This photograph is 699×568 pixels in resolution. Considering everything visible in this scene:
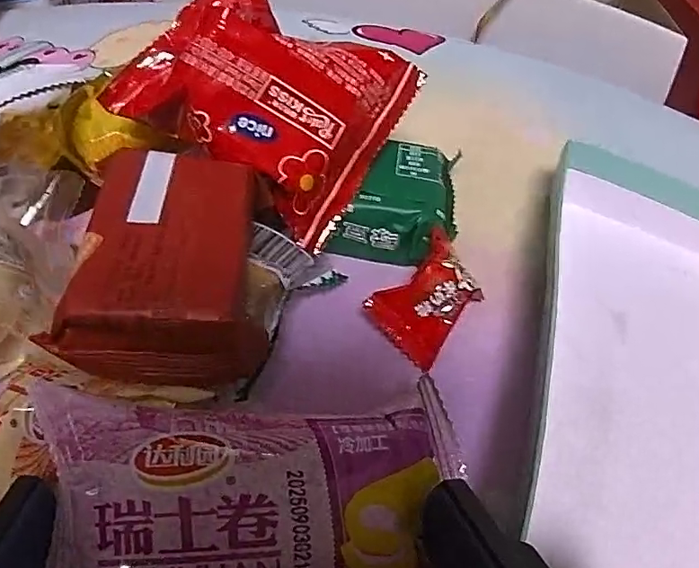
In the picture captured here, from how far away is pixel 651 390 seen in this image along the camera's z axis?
168 mm

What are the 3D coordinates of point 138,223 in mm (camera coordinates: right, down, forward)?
(-52, -16, 130)

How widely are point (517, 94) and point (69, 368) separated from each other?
266 millimetres

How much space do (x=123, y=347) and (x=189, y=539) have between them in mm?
47

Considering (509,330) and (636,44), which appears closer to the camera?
(509,330)

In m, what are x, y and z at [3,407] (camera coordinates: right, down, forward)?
(-0.077, 0.027, 0.105)

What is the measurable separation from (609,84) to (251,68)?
11.06 inches

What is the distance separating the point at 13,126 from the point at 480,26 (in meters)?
0.315

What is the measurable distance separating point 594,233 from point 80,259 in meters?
0.191

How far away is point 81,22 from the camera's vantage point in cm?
32.2

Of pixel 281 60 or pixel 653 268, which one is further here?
pixel 653 268

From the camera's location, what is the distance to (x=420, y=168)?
0.196m

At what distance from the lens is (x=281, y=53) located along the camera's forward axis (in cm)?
15.2

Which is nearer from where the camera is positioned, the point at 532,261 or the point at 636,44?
the point at 532,261

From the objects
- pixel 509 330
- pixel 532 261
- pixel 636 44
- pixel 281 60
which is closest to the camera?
pixel 281 60

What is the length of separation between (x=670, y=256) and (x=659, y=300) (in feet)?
0.100

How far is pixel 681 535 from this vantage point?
13.5 cm

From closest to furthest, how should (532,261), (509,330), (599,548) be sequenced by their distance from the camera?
(599,548)
(509,330)
(532,261)

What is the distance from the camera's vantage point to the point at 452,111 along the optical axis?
0.263m

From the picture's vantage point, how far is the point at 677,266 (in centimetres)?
20.9

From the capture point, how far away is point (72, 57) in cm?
28.6

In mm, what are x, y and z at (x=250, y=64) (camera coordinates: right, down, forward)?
(-26, -64, 149)

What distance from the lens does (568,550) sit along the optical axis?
13.1 cm
